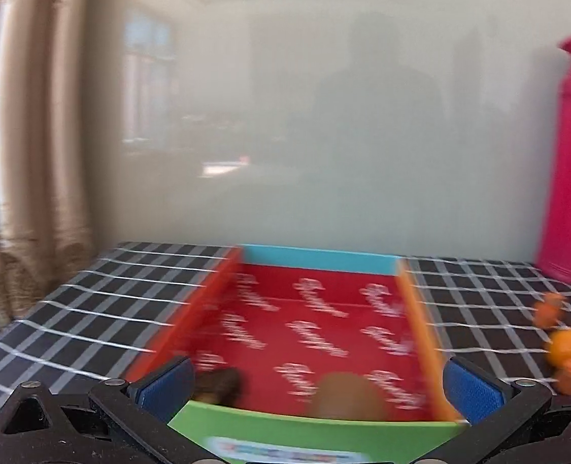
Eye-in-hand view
Operator: From the camera, how far is the surface at <79, 153>?
Robot: About 56.0 cm.
Operator: From the camera, how far is the surface at <180, 390>?
Robot: About 11.5 cm.
Operator: From the camera, how far is the surface at <294, 294>?
Robot: About 38.7 cm.
Operator: From the camera, how far is the surface at <516, 112>?
Robot: About 49.1 cm.
Operator: From the camera, how far is the surface at <124, 192>?
Robot: About 62.4 cm.
Operator: From the camera, how far is the surface at <57, 419>?
Robot: About 6.7 cm.
Operator: how far the surface at <516, 112> from the surface at <294, 294>
Robot: About 44.2 cm.
Operator: is the surface at <87, 168> closer than 30 cm to the camera
Robot: No.
